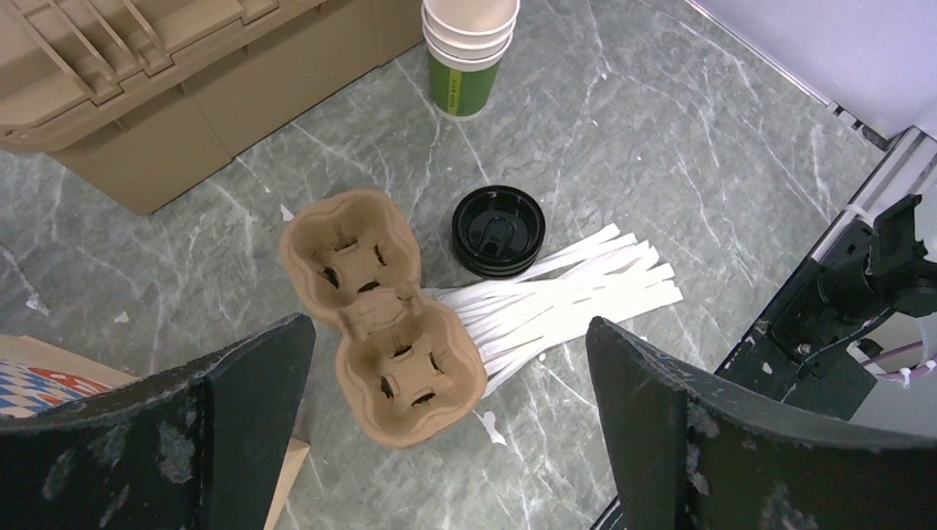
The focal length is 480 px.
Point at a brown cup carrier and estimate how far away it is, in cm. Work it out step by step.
Pixel: (408, 359)
Edges: (324, 200), (439, 430)
Size in pixels = √((439 - 324)² + (430 - 200)²) = 257 px
Physical size ≈ 21.0 cm
Depth = focal length · physical size / size in pixels = 480 · 21.0 / 257 = 39.2 cm
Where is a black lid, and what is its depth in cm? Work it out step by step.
Pixel: (498, 223)
Edges: (452, 232), (544, 232)
Size in pixels = 544 - 452 = 92 px
Physical size ≈ 8.8 cm
Depth = focal length · physical size / size in pixels = 480 · 8.8 / 92 = 45.9 cm
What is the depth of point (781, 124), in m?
0.600
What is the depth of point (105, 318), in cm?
44.1
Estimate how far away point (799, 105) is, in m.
0.615
